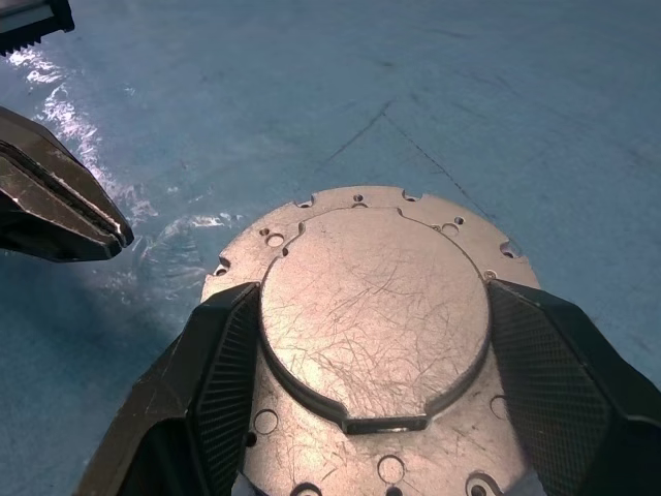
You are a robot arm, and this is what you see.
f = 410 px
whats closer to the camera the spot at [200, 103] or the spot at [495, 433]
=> spot at [495, 433]
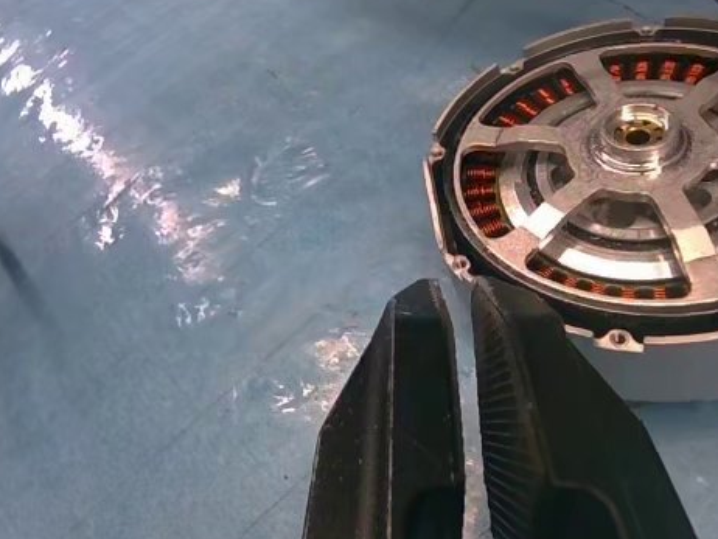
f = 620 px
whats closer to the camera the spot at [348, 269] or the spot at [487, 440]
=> spot at [487, 440]
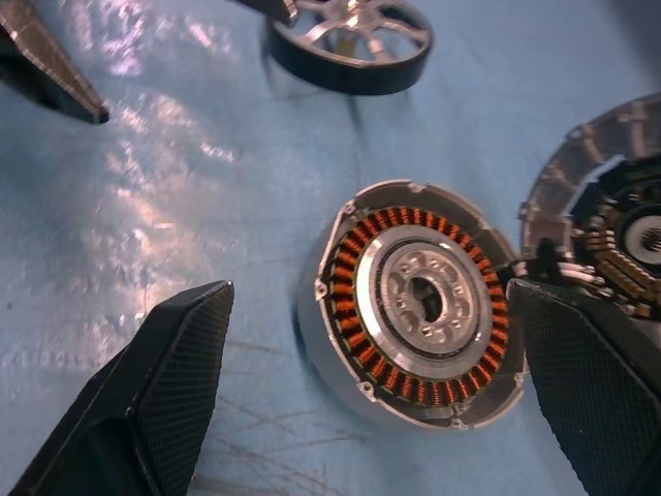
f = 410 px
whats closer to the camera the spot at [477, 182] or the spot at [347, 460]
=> spot at [347, 460]
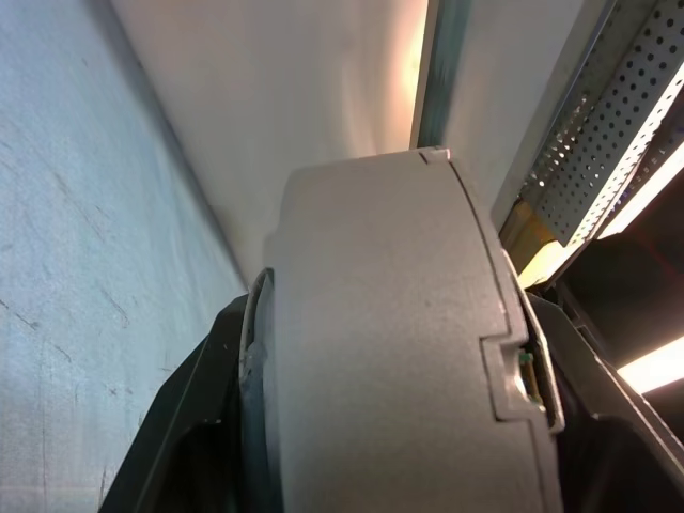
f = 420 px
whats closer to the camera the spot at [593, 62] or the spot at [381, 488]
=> spot at [381, 488]
